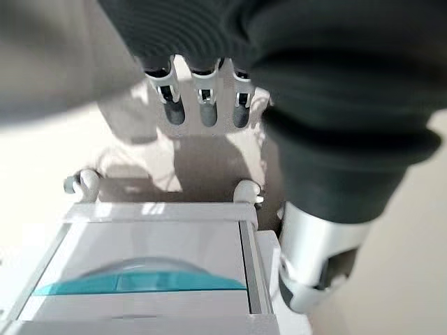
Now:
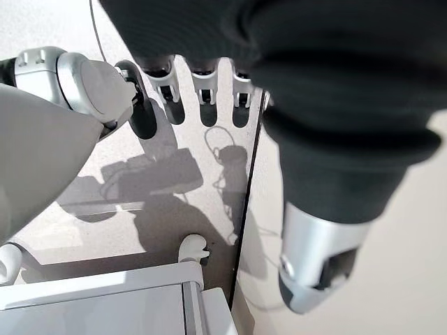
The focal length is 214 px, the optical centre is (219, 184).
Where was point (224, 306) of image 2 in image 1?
[277, 247]
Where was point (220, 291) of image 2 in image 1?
[273, 233]
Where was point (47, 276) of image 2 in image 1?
[118, 198]
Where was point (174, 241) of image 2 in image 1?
[229, 183]
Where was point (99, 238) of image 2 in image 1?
[162, 173]
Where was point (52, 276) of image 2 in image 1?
[122, 199]
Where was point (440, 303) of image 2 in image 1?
out of view
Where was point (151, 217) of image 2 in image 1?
[210, 158]
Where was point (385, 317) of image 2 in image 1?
out of view
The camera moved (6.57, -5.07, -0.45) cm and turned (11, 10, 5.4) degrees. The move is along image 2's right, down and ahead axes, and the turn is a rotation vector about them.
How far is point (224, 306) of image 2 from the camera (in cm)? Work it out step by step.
In image 1: (277, 247)
Lens distortion: small
Without the rotation = (277, 247) rotated by (-11, -10, -5.4) degrees = (249, 287)
Shift in x = 249 - 224 = 25 px
Pixels from centre = 249 - 219 = 30 px
Depth = (focal length * move right - pixels from centre * move ahead) / shift = (214 * 6.57 - 30 * (-0.45)) / 25 = (1405.98 - (-13.5)) / 25 = 1419.48 / 25 = 56.8 cm
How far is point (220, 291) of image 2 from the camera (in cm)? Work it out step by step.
In image 1: (273, 233)
Lens distortion: small
Without the rotation = (273, 233) rotated by (-11, -10, -5.4) degrees = (243, 273)
Shift in x = 243 - 220 = 23 px
Pixels from centre = 243 - 219 = 24 px
Depth = (focal length * move right - pixels from centre * move ahead) / shift = (214 * 6.57 - 24 * (-0.45)) / 23 = (1405.98 - (-10.8)) / 23 = 1416.78 / 23 = 61.6 cm
